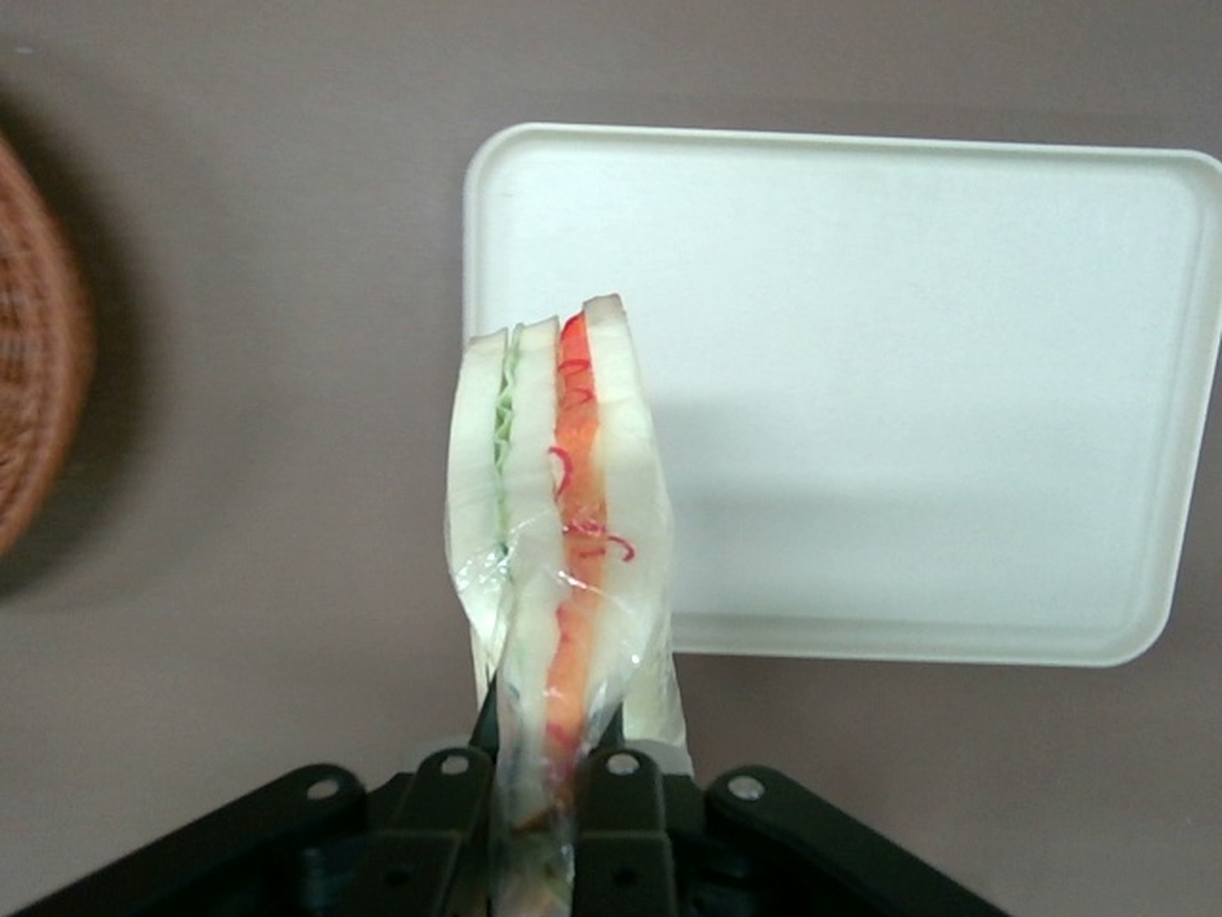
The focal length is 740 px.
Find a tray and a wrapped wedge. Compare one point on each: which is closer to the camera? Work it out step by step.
Tray: pixel (917, 383), depth ~ 38.2 cm
Wrapped wedge: pixel (558, 518), depth ~ 14.2 cm
Depths: 14.2 < 38.2
Answer: wrapped wedge
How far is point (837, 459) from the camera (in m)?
0.390
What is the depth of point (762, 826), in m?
0.100
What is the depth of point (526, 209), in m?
0.369
